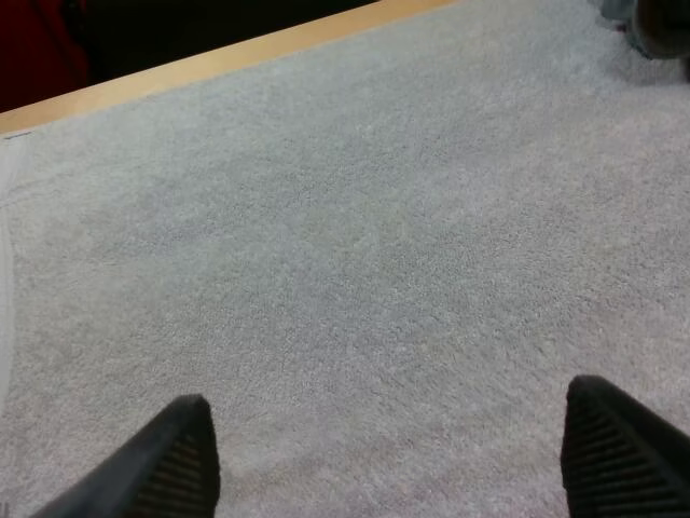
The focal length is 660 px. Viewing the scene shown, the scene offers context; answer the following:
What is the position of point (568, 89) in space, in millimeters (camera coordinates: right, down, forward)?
(170, -147, 534)

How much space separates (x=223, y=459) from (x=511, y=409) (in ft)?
0.52

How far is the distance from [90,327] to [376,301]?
193 millimetres

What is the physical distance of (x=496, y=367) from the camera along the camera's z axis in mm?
371

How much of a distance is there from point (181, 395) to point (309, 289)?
104 millimetres

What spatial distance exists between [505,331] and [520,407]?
50mm

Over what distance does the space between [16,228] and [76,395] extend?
0.19 metres

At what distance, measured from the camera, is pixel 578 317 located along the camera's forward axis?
385mm

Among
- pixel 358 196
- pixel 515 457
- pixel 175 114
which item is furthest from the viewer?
pixel 175 114

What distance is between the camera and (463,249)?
43.5cm

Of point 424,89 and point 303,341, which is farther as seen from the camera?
point 424,89

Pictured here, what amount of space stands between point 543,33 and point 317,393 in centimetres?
40.3

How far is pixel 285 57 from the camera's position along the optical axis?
641 mm

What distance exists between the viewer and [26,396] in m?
0.41

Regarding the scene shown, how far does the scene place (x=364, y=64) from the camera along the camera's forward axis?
0.61 meters

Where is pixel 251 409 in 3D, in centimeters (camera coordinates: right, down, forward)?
(-6.1, 7.9, 37.7)

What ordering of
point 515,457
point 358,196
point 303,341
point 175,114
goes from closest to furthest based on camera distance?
point 515,457, point 303,341, point 358,196, point 175,114

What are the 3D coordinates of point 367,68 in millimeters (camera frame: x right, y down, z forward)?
(8, -185, 601)

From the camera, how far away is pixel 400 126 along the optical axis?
1.757 ft

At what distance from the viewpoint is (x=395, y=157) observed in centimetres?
51.0

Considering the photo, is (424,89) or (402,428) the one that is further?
(424,89)

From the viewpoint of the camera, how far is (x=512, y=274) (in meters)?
0.41
